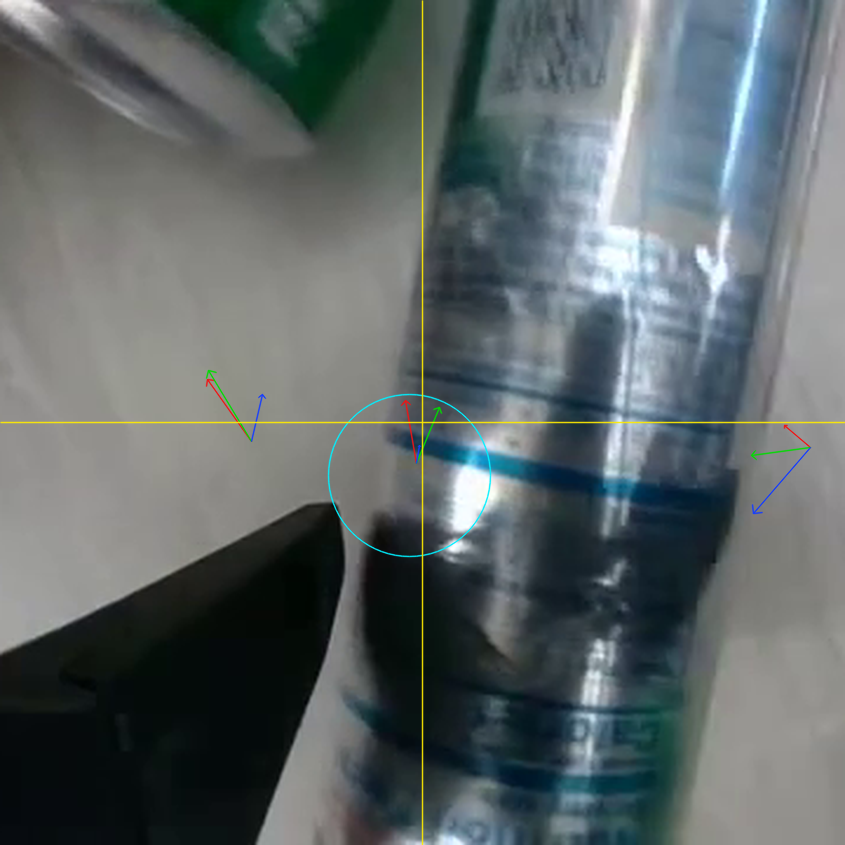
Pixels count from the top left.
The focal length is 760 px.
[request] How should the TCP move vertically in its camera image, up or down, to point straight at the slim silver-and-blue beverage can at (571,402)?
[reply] Up
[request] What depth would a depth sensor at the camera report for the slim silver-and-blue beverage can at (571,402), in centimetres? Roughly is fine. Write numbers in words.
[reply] Nine centimetres
